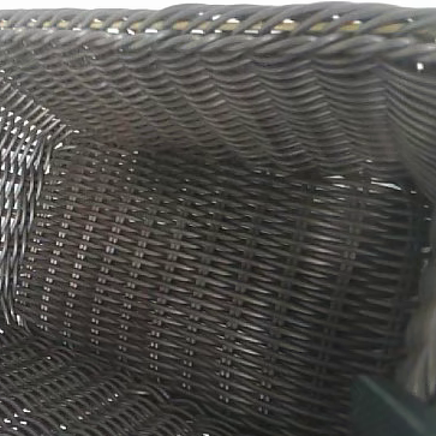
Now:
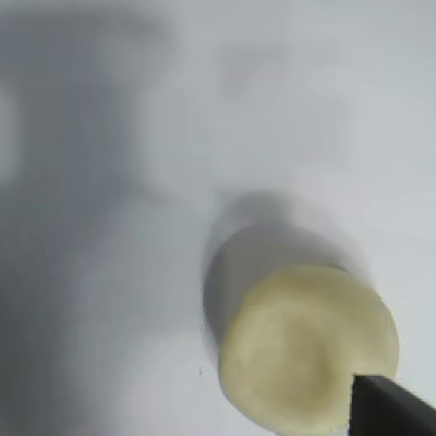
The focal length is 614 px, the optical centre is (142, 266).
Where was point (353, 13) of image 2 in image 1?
out of view
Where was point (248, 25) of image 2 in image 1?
out of view
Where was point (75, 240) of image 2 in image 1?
out of view
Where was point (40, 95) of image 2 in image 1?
out of view
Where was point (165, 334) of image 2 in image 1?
out of view
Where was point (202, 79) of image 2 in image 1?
out of view
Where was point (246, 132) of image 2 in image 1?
out of view
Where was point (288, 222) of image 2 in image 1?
out of view
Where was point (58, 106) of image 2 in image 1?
out of view
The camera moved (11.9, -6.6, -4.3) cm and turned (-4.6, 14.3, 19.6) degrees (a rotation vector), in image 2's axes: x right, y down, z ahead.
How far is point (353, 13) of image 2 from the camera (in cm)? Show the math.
In image 1: out of view, so can't triangulate
Depth by eye ≈ 25.0 cm
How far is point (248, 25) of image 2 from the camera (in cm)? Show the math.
In image 1: out of view, so can't triangulate
Depth by eye ≈ 26.2 cm
